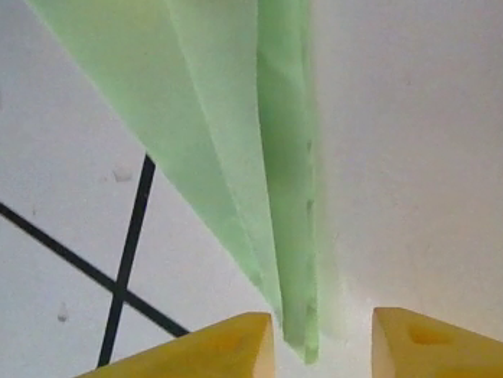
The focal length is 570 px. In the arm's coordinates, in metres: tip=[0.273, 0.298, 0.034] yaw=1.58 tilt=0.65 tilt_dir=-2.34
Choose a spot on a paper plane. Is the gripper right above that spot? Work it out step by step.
Paper plane: at (237, 68)
Going straight down, the gripper lands at: (372, 300)
Error right in the image ~ -0.030 m
Error up in the image ~ 0.047 m
Image right, in the arm's axes = (cos(yaw), sin(yaw)) = (cos(1.58), sin(1.58)) = (-0.009, 1.000)
Image up, in the arm's axes = (-sin(yaw), cos(yaw)) = (-1.000, -0.009)
Move = error right * image right + error up * image up = -0.030 * (-0.009, 1.000) + 0.047 * (-1.000, -0.009) = (-0.047, -0.030) m
Target = tip + move = (0.273, 0.298) + (-0.047, -0.030) = (0.226, 0.268) m
Length of the move = sqrt((-0.047)**2 + (-0.030)**2) = 0.056 m
Lined up (within 0.02 m)? 0.056 >= 0.02, so no
